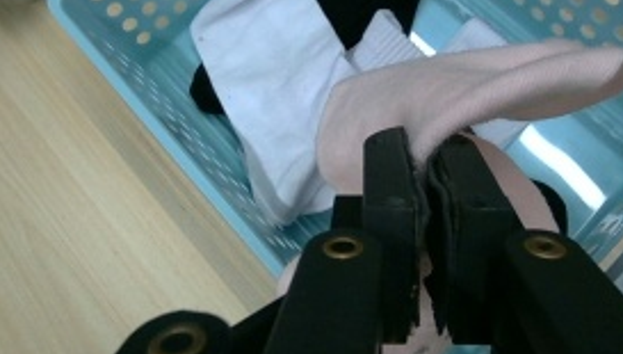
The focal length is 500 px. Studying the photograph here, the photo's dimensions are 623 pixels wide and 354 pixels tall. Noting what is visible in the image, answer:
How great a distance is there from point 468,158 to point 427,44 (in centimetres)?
23.0

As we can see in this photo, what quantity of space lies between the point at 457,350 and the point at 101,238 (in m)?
0.215

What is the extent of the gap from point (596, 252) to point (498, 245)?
0.594ft

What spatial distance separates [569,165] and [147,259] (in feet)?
0.826

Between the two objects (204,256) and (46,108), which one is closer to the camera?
(204,256)

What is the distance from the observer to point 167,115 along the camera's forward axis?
0.263 meters

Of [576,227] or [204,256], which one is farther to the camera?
[204,256]

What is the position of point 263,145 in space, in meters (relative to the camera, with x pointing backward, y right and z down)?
(-0.278, -0.025, -0.018)

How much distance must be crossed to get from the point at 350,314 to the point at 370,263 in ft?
0.035

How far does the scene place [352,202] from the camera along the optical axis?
9.3 cm

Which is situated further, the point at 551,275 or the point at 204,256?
the point at 204,256

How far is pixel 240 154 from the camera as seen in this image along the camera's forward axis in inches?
12.05

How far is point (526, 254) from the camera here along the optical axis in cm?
6.7

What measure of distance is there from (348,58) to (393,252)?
8.45 inches

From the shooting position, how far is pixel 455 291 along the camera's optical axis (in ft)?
0.253

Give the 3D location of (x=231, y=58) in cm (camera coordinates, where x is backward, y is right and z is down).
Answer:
(-31.5, -4.9, -7.5)

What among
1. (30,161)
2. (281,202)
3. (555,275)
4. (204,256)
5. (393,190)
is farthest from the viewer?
(30,161)

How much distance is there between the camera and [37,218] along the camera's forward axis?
326 millimetres

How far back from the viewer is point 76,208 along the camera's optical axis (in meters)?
0.323

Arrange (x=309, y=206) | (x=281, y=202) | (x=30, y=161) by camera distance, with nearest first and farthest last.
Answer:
(x=281, y=202) → (x=309, y=206) → (x=30, y=161)

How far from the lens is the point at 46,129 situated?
0.340 meters

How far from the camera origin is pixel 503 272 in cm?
6.9

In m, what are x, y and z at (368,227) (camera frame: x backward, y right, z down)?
(-0.079, 0.009, 0.008)
